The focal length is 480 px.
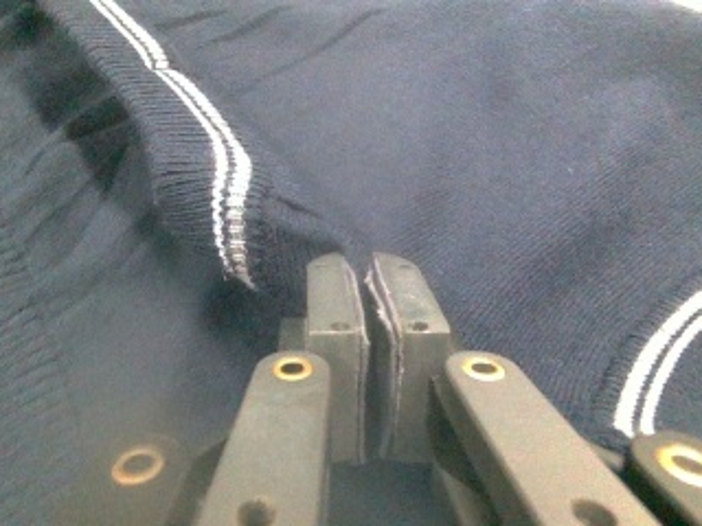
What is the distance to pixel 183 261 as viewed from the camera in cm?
15.1

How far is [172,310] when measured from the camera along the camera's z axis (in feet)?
0.453

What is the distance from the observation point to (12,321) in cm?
13.5

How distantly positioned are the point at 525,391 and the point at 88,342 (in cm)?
11.9

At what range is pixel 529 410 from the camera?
0.063 meters

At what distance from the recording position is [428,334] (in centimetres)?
7.8

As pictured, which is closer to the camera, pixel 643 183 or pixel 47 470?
pixel 47 470

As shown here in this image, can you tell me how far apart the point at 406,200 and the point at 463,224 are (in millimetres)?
22

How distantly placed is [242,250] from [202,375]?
3.6cm

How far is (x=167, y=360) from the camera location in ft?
0.415

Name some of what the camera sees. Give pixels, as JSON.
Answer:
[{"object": "knit", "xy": [360, 257]}]

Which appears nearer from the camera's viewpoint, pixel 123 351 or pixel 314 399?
pixel 314 399

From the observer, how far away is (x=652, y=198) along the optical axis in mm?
170

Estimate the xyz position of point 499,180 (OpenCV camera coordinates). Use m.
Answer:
(0.053, -0.030, 0.175)

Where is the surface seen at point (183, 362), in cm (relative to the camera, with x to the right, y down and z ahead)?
(-4.6, 2.7, 12.6)

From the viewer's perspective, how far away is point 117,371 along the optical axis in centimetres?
12.5

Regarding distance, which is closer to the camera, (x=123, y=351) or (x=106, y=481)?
(x=106, y=481)

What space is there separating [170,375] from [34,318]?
50mm
